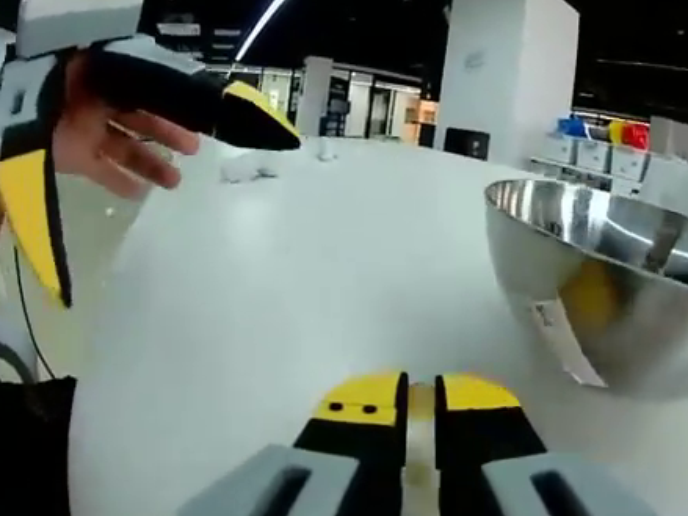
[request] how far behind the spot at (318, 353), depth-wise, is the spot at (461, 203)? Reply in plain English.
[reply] 342 millimeters more distance.
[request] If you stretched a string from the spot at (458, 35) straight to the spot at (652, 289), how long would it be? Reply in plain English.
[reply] 3740 millimeters or so.
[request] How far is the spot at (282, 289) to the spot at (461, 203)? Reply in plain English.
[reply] Roughly 385 millimeters.
